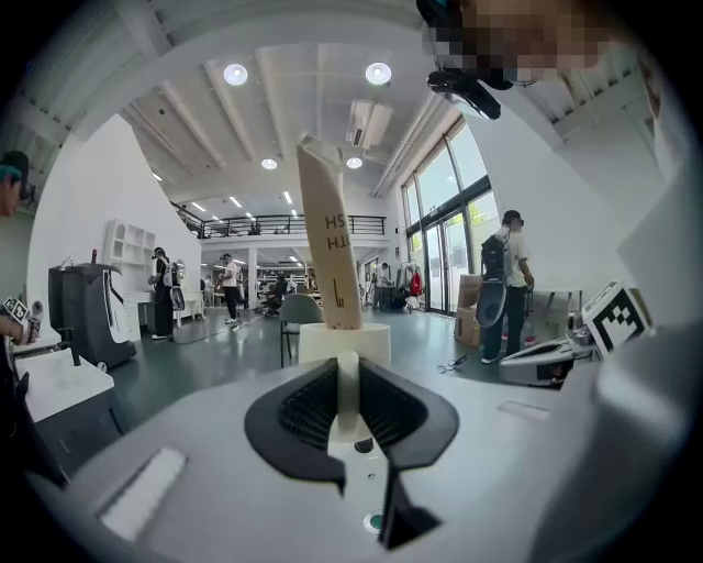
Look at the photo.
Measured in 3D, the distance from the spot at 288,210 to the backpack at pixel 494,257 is 8.52 m.
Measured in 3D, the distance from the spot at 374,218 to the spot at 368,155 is 2.54 m.
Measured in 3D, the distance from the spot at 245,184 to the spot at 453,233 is 7.83 m.
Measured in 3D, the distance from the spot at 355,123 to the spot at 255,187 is 4.82 m.
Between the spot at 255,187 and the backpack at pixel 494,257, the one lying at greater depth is the spot at 255,187.
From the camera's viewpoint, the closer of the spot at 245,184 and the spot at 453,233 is the spot at 453,233.
